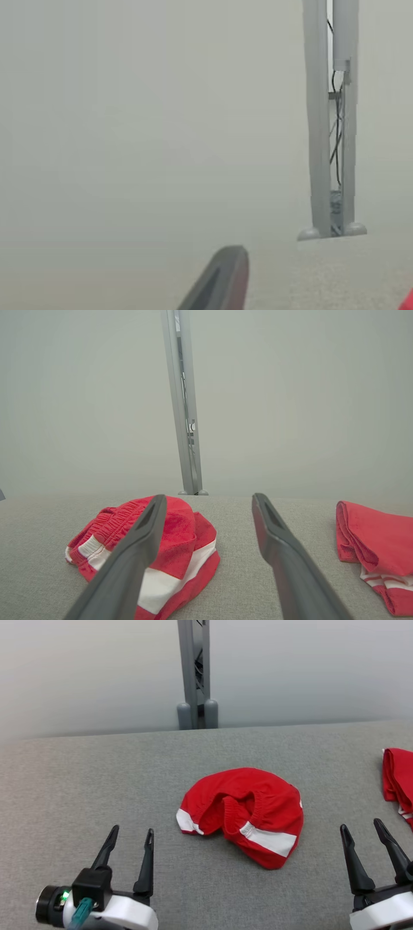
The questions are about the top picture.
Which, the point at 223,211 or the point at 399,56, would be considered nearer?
the point at 399,56

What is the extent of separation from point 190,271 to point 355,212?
39.7 centimetres

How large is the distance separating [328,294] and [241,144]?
38.2cm

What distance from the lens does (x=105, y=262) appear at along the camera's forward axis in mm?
785

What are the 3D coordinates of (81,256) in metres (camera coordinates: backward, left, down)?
(-0.780, 0.184, 0.157)

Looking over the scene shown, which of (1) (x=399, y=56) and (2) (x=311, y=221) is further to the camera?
(2) (x=311, y=221)

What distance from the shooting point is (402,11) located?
63.2 cm

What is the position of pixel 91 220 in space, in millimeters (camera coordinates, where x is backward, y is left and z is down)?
(-765, 165, 100)

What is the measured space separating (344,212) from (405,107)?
19.3cm

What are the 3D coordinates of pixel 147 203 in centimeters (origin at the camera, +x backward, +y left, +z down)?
(-74.7, 8.4, 7.3)

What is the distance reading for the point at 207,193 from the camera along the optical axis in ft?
2.40

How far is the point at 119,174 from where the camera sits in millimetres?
738

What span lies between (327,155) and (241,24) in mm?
216

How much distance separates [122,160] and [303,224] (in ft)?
0.91

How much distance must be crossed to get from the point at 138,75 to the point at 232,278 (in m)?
0.62

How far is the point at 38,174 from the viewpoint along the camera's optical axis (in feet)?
2.46

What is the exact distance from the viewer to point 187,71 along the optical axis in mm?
683

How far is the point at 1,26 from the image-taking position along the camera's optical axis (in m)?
0.69

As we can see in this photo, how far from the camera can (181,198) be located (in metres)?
0.74

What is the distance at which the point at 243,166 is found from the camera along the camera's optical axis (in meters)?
0.71
